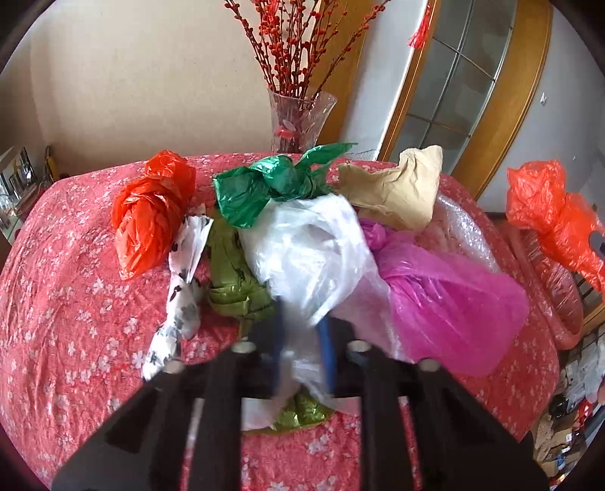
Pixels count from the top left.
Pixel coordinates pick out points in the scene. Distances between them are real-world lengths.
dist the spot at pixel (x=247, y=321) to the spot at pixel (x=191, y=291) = 4 cm
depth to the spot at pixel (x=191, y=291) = 12 cm
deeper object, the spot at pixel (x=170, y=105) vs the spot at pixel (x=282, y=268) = the spot at pixel (x=170, y=105)
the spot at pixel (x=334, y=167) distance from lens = 27 cm
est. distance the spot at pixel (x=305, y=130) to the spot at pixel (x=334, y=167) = 21 cm
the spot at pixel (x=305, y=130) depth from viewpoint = 43 cm
